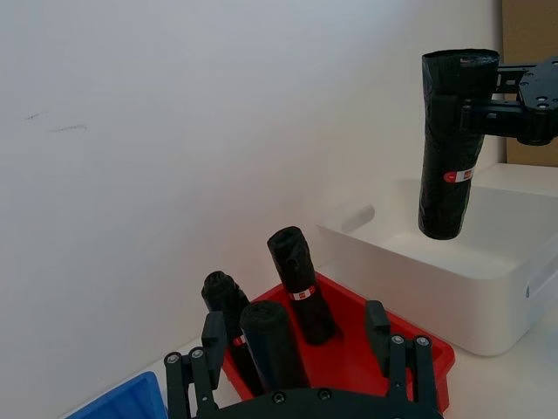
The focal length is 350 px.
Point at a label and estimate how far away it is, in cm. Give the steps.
Location: (450, 176)
Edges: (444, 178), (472, 174)
Size in the image = sqrt((472 - 444)^2 + (178 - 174)^2) = 28 px
True size: about 2.3 cm
Depth = focal length * true size / size in the image = 350 * 2.3 / 28 = 28.7 cm
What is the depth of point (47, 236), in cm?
42.2
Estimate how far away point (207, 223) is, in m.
0.522
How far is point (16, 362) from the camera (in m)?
0.430
